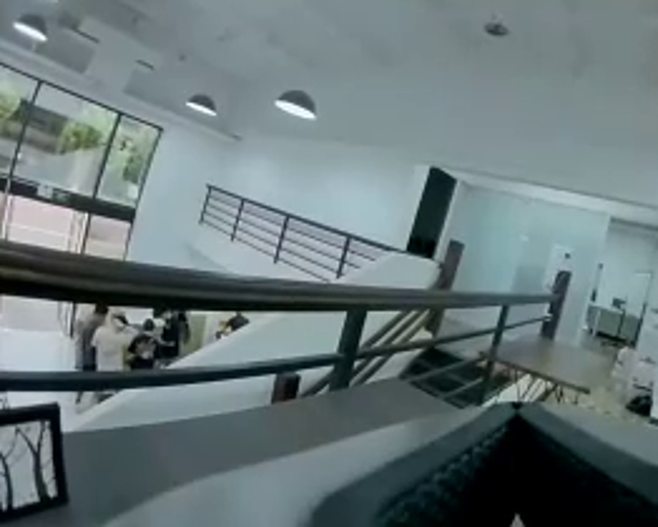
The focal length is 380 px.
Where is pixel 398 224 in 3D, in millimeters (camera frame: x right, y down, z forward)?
(842, -489, 4817)

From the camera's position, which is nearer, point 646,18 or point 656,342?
point 646,18

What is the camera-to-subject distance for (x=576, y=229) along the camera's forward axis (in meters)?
4.126

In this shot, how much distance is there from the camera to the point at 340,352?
1.267 meters

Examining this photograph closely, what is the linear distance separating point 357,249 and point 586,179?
3.094 metres

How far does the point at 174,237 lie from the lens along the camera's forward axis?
7.043 m

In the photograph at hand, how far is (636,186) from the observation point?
8.983 feet

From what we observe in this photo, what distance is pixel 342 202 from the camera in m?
5.375

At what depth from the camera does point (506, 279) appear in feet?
15.552

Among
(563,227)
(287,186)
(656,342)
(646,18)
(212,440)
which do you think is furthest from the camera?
(287,186)

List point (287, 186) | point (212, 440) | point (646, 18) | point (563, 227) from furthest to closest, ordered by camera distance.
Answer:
1. point (287, 186)
2. point (563, 227)
3. point (646, 18)
4. point (212, 440)

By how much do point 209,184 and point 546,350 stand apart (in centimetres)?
638.7

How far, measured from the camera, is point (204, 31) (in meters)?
5.337

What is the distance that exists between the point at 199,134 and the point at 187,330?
3210 mm

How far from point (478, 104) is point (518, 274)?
92.10 inches

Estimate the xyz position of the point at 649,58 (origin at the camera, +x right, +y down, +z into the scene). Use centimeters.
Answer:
(284.3, -201.3, 237.0)

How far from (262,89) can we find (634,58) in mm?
5988

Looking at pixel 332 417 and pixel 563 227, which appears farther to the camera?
pixel 563 227

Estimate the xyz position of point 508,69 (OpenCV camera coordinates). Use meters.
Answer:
(1.915, -2.311, 3.733)

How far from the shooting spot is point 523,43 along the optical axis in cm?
323.4

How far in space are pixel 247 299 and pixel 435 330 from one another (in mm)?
3699

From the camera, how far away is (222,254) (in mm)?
6821

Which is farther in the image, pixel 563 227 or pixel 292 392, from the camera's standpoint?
pixel 563 227
